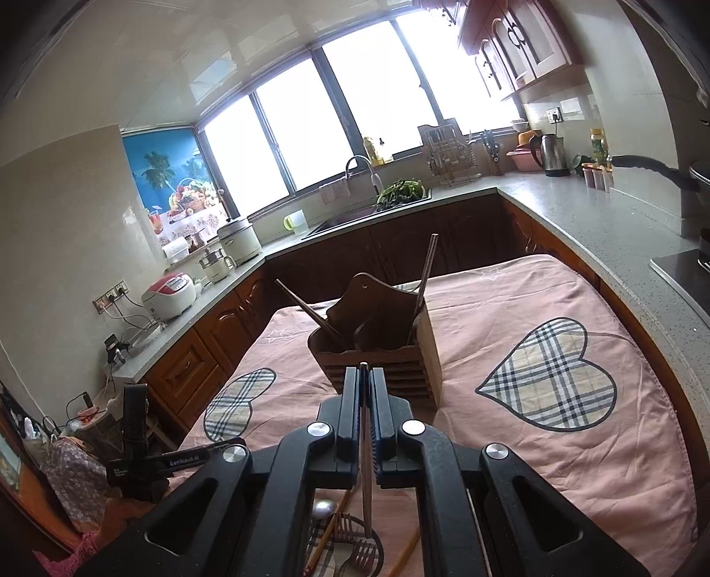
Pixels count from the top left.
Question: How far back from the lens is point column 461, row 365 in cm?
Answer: 39cm.

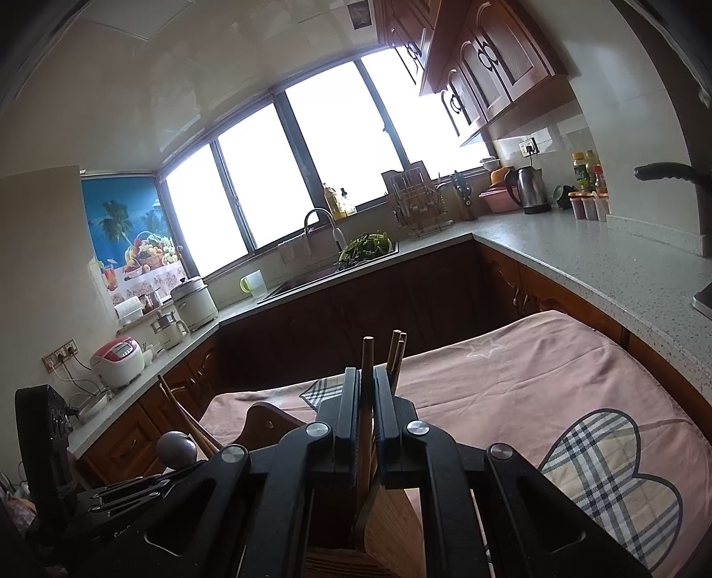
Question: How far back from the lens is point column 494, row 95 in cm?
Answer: 76cm.

